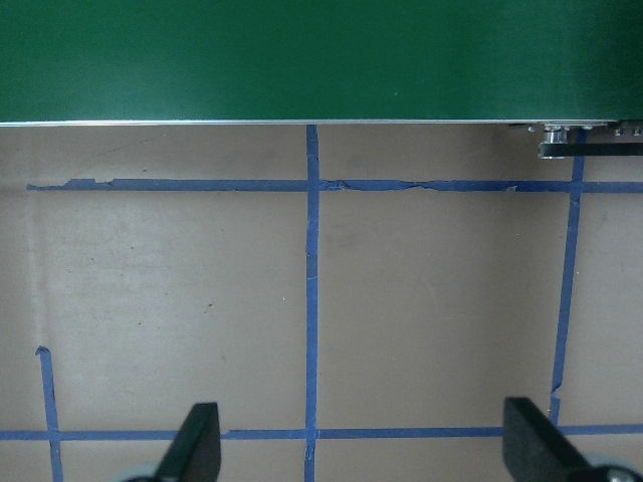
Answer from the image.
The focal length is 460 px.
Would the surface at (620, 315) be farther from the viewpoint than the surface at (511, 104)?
Yes

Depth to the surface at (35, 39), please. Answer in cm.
31.9

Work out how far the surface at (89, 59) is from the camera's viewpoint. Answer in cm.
32.2

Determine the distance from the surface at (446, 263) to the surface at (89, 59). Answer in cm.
32.8

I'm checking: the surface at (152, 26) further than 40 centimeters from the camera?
No

